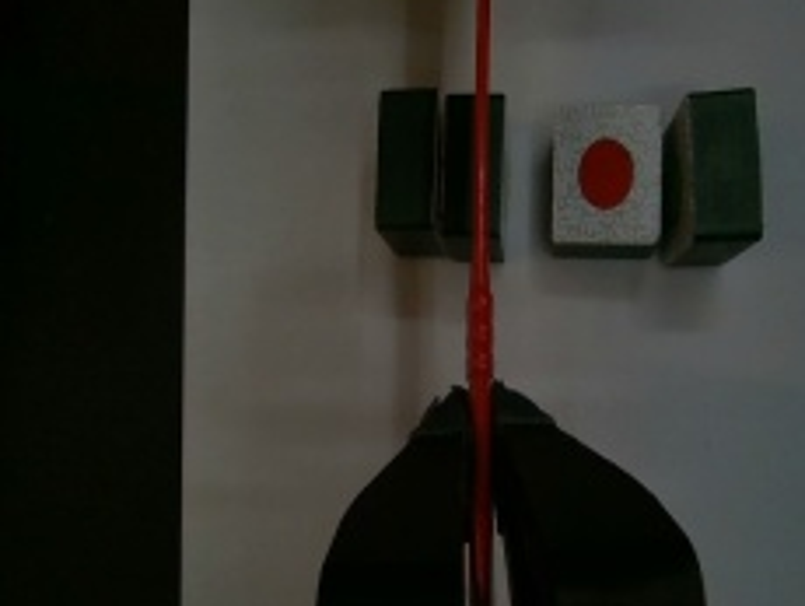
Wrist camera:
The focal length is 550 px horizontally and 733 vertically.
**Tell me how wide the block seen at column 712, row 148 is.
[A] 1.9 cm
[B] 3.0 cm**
[B] 3.0 cm

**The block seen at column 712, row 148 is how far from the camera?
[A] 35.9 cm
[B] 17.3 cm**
[B] 17.3 cm

